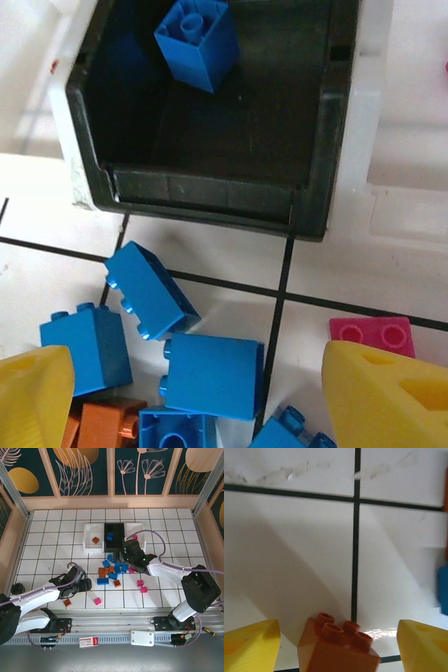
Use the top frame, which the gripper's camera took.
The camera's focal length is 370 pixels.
[INFO] the black bin located at x=198, y=197 gripper-relative location (cm; positive means left and down and forward): (-0.3, -0.6, 9.7)
